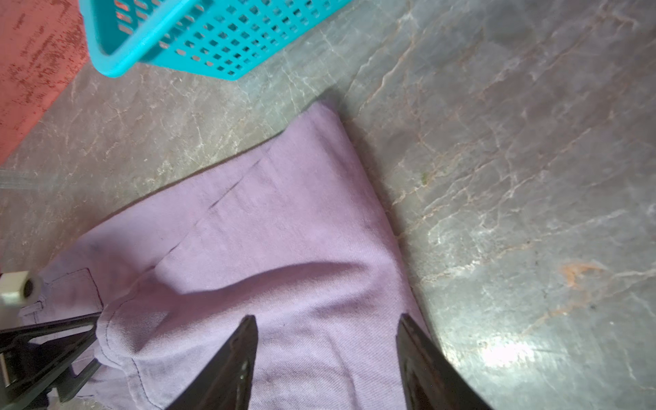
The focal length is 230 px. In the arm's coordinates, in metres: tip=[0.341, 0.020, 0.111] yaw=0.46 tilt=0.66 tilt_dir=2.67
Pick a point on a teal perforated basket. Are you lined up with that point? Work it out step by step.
Teal perforated basket: pixel (206, 37)
Spot straight below the gripper: (372, 281)
Offset right in the picture ~ -0.107 m
Offset up in the picture ~ 0.166 m
Picture right, in the arm's axes = (cos(yaw), sin(yaw)) = (cos(0.46), sin(0.46)) = (0.896, 0.444)
Picture up, in the arm's axes = (-sin(yaw), cos(yaw)) = (-0.444, 0.896)
Move = offset right * picture right + offset up * picture up = -0.107 * (0.896, 0.444) + 0.166 * (-0.444, 0.896) = (-0.170, 0.101) m
Target = tip + move = (0.341, 0.020) + (-0.170, 0.101) = (0.171, 0.121) m
Distance to move = sqrt((-0.170)**2 + 0.101**2) = 0.198 m
Lined up (within 0.02 m)? 0.198 >= 0.02, so no
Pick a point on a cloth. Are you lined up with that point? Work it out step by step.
Cloth: pixel (267, 238)
Spot straight below the gripper: (372, 281)
Offset right in the picture ~ -0.103 m
Offset up in the picture ~ 0.024 m
Picture right, in the arm's axes = (cos(yaw), sin(yaw)) = (cos(0.46), sin(0.46)) = (0.896, 0.444)
Picture up, in the arm's axes = (-sin(yaw), cos(yaw)) = (-0.444, 0.896)
Move = offset right * picture right + offset up * picture up = -0.103 * (0.896, 0.444) + 0.024 * (-0.444, 0.896) = (-0.103, -0.024) m
Target = tip + move = (0.341, 0.020) + (-0.103, -0.024) = (0.238, -0.004) m
Distance to move = sqrt((-0.103)**2 + (-0.024)**2) = 0.106 m
Lined up (within 0.02 m)? 0.106 >= 0.02, so no
